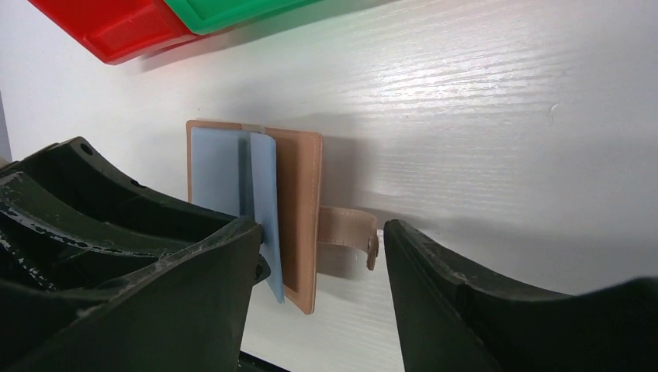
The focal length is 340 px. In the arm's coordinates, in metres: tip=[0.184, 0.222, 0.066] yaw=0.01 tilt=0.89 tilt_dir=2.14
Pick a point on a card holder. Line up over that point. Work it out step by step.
Card holder: pixel (313, 224)
Going straight down, the gripper lands at: (356, 210)
Error right in the picture ≈ -0.020 m
Error up in the picture ≈ -0.008 m
Picture right, in the arm's axes = (cos(yaw), sin(yaw)) = (cos(0.01), sin(0.01)) = (1.000, 0.010)
Picture up, in the arm's axes = (-sin(yaw), cos(yaw)) = (-0.010, 1.000)
Move = error right * picture right + error up * picture up = -0.020 * (1.000, 0.010) + (-0.008) * (-0.010, 1.000) = (-0.020, -0.008) m
New position = tip + move = (0.184, 0.222) + (-0.020, -0.008) = (0.164, 0.214) m
Length of the move = sqrt((-0.020)^2 + (-0.008)^2) = 0.022 m
Already lined up (within 0.02 m)? 0.022 >= 0.02, so no
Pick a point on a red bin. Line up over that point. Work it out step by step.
Red bin: pixel (122, 29)
Going straight down, the gripper lands at: (356, 210)
Error right in the picture ≈ -0.184 m
Error up in the picture ≈ 0.115 m
Picture right, in the arm's axes = (cos(yaw), sin(yaw)) = (cos(0.01), sin(0.01)) = (1.000, 0.010)
Picture up, in the arm's axes = (-sin(yaw), cos(yaw)) = (-0.010, 1.000)
Move = error right * picture right + error up * picture up = -0.184 * (1.000, 0.010) + 0.115 * (-0.010, 1.000) = (-0.185, 0.113) m
New position = tip + move = (0.184, 0.222) + (-0.185, 0.113) = (-0.001, 0.335) m
Length of the move = sqrt((-0.185)^2 + 0.113^2) = 0.217 m
Already lined up (within 0.02 m)? 0.217 >= 0.02, so no
